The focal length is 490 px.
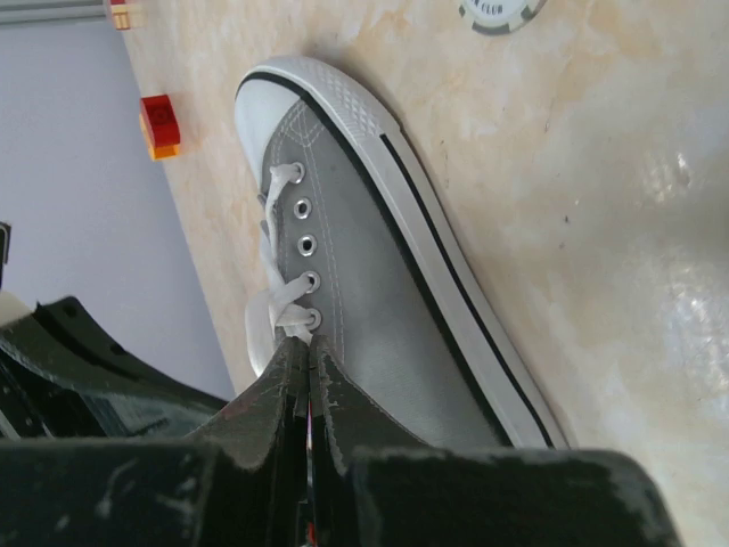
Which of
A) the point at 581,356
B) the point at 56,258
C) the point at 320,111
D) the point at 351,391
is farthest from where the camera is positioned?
the point at 56,258

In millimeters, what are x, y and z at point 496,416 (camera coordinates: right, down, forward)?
(48, 52, 183)

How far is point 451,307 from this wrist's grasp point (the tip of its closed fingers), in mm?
65

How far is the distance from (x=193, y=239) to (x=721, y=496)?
26.34 inches

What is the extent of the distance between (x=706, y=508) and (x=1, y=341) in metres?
0.267

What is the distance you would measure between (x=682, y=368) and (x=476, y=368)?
0.065 m

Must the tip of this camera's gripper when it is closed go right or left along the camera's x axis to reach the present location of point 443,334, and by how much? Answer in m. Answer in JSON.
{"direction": "right", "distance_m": 0.047}

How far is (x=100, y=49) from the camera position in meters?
0.773

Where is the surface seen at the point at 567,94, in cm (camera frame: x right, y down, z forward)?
(5.8, -5.1, 14.6)

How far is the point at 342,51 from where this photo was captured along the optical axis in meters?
0.237

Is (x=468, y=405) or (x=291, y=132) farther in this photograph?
(x=291, y=132)

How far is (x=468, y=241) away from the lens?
19.9 cm

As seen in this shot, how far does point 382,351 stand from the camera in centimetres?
20.5

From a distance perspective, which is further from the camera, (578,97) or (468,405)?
(468,405)

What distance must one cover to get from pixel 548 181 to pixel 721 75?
5.2 cm

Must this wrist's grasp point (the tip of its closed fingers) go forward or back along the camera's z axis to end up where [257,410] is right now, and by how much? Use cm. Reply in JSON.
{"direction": "back", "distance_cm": 6.2}

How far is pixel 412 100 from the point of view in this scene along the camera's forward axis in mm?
203

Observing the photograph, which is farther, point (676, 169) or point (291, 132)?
point (291, 132)

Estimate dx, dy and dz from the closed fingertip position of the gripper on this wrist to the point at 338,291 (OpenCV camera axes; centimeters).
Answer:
(0.6, -1.4, 6.1)

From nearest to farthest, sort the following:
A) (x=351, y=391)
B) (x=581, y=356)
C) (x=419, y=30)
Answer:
1. (x=351, y=391)
2. (x=581, y=356)
3. (x=419, y=30)

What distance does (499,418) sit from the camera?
18.3 centimetres

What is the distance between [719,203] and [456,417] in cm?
11.0

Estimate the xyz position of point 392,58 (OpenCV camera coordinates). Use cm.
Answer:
(1.1, -8.9, 20.7)

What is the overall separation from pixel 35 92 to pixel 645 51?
34.05 inches

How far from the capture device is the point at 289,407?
89 millimetres

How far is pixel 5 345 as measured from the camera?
8.03 inches

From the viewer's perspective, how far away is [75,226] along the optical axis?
2.389 feet
